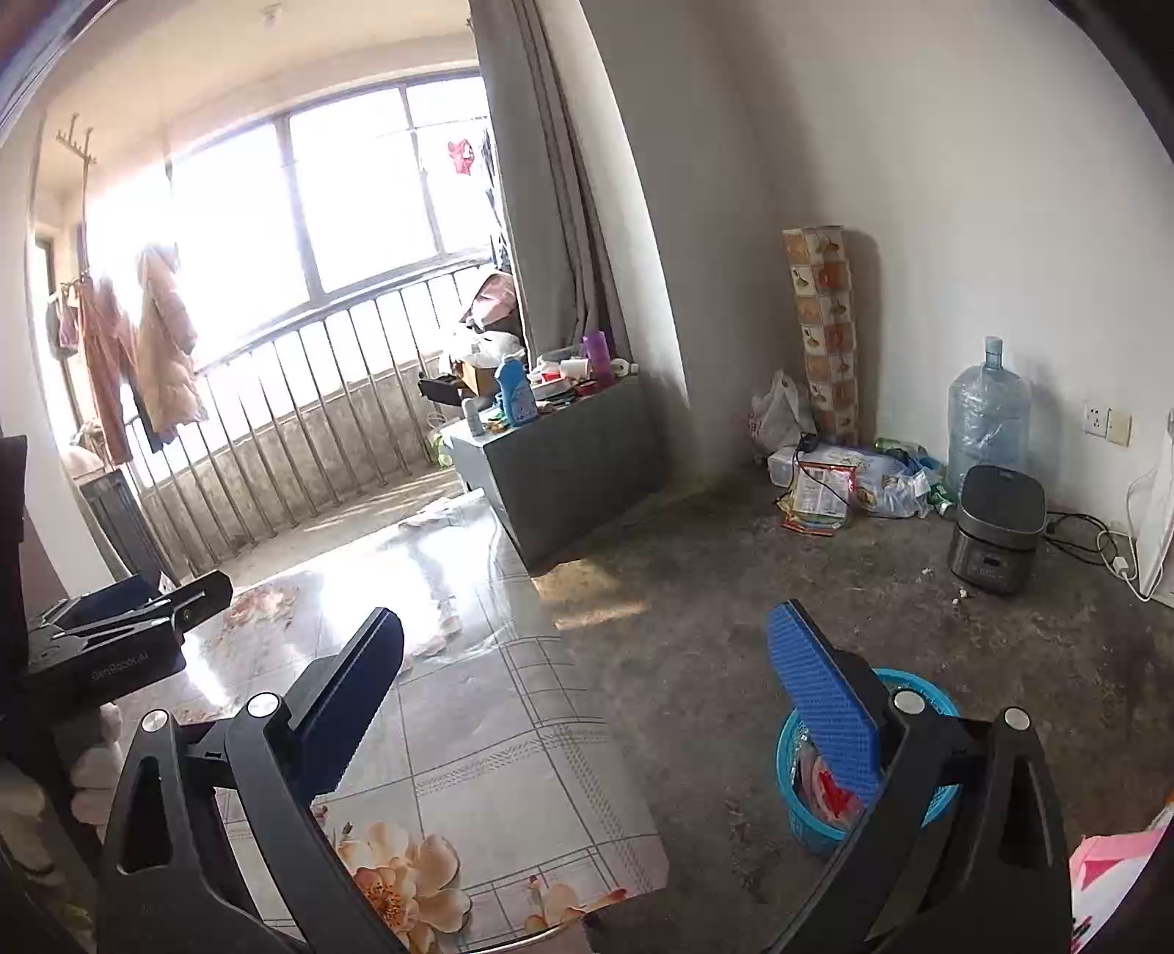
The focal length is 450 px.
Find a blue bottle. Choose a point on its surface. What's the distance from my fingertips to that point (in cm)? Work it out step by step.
Where the fingertips would meet: pixel (586, 609), depth ≈ 12.9 cm
Blue bottle: pixel (519, 405), depth ≈ 118.6 cm
Forward = object depth - fingertip depth = 118.6 - 12.9 = 105.7 cm
Right of the fingertips ≈ -16.9 cm
Down from the fingertips ≈ -24.9 cm
Total distance = √(forward² + right² + down²) = √(105.7² + (-16.9)² + (-24.9)²) = 109.9 cm
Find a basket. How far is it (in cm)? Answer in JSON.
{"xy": [821, 833], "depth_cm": 32.3}
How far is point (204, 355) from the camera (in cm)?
172.3
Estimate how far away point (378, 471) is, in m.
2.354
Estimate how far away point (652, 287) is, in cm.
127.3
